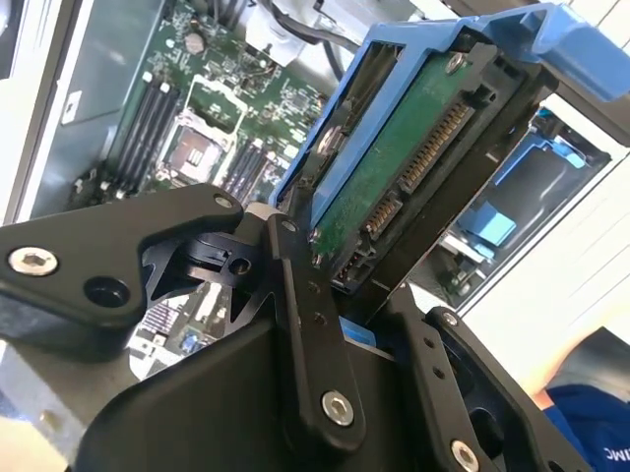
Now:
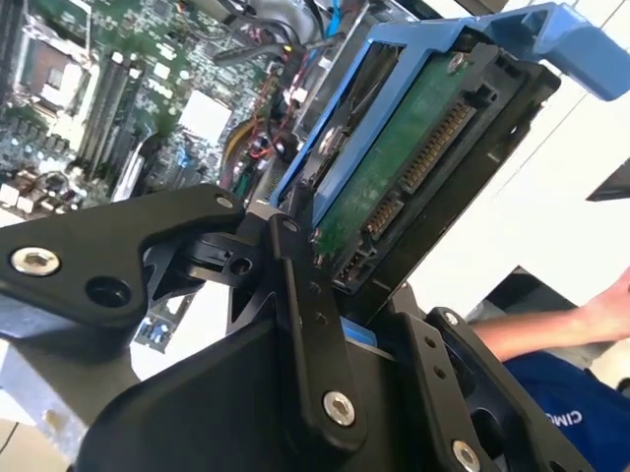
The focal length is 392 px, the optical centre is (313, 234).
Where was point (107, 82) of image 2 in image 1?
[241, 160]
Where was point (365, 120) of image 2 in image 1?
moved
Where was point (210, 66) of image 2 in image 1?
hidden
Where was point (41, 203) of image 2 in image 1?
hidden
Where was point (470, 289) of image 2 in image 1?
[549, 340]
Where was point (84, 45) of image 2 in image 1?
[228, 131]
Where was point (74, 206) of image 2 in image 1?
hidden
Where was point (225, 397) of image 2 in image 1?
on the gripper
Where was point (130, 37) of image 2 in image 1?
[267, 124]
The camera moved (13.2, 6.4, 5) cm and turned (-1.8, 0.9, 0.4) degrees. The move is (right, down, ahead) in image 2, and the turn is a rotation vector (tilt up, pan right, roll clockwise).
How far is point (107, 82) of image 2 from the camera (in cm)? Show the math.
In image 1: (241, 160)
Lens distortion: small
With the camera's turn undone = (241, 160) rotated by (1.8, -0.9, -0.4) degrees = (234, 147)
Shift in x = 234 - 107 = 127 px
Pixels from centre = 234 - 313 = -79 px
Depth = (focal length * move right - pixels from centre * move ahead) / shift = (392 * 13.2 - (-79) * 5) / 127 = (5174.4 - (-395)) / 127 = 5569.4 / 127 = 43.9 cm
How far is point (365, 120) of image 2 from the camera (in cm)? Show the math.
In image 1: it moved, so can't triangulate
Estimated depth ~ 13.7 cm
